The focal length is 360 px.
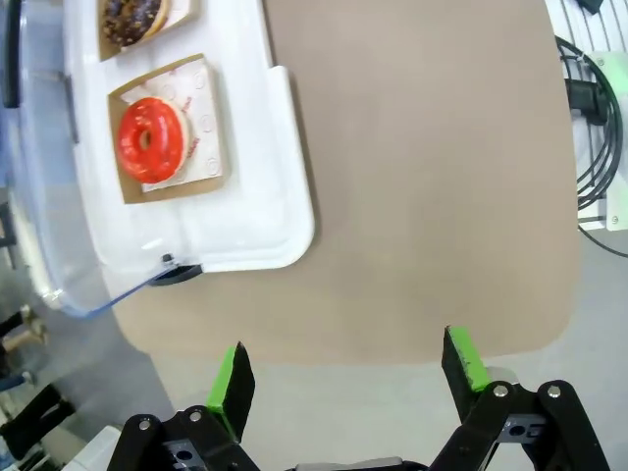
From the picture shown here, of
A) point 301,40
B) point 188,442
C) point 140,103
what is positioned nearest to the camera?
point 188,442

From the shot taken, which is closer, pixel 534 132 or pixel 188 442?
pixel 188 442

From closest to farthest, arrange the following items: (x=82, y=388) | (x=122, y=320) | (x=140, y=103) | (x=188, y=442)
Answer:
(x=188, y=442) < (x=140, y=103) < (x=122, y=320) < (x=82, y=388)

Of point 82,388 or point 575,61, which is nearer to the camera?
point 575,61

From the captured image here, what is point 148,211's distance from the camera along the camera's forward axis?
385 millimetres

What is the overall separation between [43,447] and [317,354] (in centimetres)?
607.8

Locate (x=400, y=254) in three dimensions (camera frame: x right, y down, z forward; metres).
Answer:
(0.082, 0.013, 0.325)

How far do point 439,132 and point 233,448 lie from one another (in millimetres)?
283

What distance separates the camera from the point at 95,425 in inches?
97.07

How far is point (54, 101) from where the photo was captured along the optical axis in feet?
1.15

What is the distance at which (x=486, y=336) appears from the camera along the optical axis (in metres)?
0.32

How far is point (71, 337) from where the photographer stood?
2137 millimetres

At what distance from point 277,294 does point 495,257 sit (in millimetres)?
224

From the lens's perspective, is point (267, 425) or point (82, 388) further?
point (82, 388)

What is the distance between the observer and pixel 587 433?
64 mm

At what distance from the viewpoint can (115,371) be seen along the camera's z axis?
2.04 metres

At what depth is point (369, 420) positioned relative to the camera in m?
1.08

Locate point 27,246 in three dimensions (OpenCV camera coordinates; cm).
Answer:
(-26.7, 0.6, 25.7)

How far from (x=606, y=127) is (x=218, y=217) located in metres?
0.47

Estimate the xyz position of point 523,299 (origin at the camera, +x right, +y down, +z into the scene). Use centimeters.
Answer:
(20.4, 5.7, 30.1)

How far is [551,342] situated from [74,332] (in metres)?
2.72

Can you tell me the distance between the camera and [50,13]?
343 mm

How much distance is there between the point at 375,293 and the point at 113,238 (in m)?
0.33
